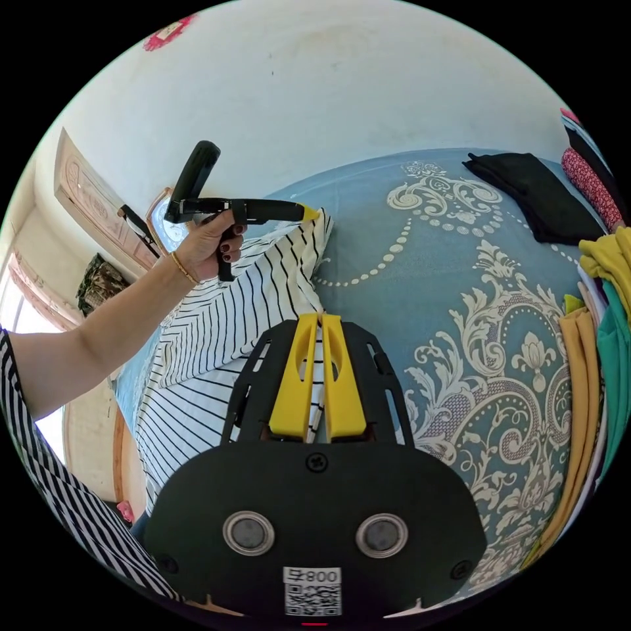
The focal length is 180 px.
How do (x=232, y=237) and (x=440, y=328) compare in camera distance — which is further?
(x=232, y=237)

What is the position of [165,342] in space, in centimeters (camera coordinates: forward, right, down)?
(47.8, -50.4, 7.1)

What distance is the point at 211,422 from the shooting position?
10.03 inches

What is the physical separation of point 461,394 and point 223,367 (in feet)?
1.173

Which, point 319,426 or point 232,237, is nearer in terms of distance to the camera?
point 319,426

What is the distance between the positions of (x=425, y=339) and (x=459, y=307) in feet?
0.201

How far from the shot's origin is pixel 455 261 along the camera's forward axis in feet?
0.697

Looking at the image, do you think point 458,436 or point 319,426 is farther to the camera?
point 319,426

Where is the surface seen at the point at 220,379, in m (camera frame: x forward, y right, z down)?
(0.292, -0.175, 0.104)

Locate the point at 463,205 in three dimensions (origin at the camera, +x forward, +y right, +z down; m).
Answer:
(0.249, 0.287, -0.228)

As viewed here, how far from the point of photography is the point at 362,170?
470 mm

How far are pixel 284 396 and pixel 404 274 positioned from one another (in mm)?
240

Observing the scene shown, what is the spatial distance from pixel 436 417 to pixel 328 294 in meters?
0.221

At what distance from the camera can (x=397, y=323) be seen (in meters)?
0.213

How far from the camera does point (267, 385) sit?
0.239 ft

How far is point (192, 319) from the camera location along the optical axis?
17.58 inches

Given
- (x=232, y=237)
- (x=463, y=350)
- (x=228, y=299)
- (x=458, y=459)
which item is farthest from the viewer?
(x=228, y=299)

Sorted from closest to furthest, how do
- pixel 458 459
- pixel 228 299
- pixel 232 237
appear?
pixel 458 459
pixel 232 237
pixel 228 299

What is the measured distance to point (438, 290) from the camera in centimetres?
20.6

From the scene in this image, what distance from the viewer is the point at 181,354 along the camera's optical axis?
394mm

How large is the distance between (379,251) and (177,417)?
0.523 metres

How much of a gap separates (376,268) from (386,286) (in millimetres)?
39

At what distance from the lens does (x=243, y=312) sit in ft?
1.118
